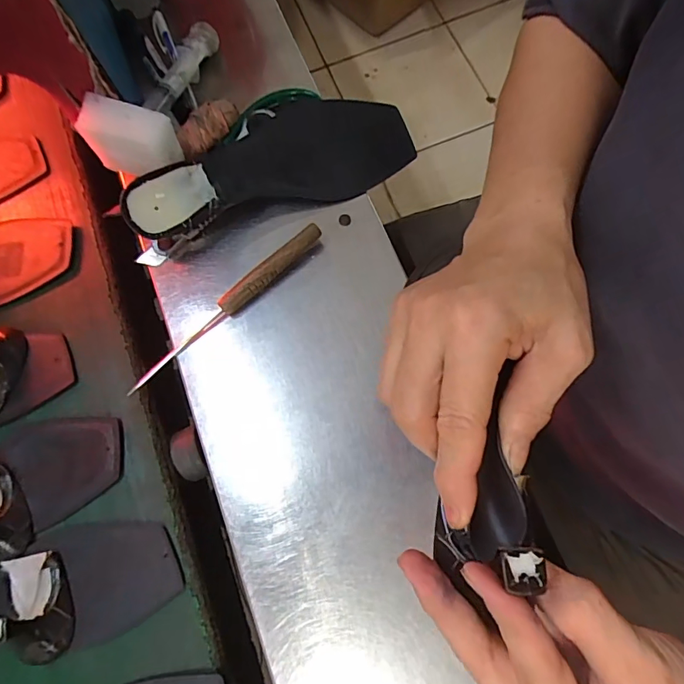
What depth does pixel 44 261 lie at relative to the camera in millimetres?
422

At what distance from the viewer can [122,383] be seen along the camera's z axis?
0.387 metres

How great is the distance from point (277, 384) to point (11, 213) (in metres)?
0.314

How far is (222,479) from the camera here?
34.3cm

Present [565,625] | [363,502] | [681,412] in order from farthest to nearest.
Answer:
[363,502]
[681,412]
[565,625]

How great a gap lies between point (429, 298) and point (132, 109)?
28.7 cm

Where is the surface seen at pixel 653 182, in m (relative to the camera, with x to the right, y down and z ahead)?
(0.135, -0.069, 0.202)

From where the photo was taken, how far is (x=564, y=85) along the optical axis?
0.264 metres

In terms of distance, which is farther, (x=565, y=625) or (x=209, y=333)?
(x=209, y=333)

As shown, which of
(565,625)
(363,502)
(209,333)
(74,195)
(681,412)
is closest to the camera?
(565,625)

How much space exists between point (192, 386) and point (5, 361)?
6.45 inches

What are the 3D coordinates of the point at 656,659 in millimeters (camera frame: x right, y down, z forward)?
(121, 122, 179)

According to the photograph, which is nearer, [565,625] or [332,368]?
[565,625]

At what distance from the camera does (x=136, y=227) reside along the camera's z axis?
361 mm

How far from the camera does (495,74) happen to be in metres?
1.460

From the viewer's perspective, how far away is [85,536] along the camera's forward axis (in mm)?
355

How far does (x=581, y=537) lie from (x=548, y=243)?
0.301m

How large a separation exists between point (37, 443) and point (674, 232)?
443 millimetres

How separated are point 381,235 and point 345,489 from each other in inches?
8.16

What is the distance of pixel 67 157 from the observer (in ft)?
1.490

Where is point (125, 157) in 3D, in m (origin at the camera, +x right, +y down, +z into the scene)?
(-0.174, -0.148, 0.376)

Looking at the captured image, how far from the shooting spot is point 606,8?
26.0cm
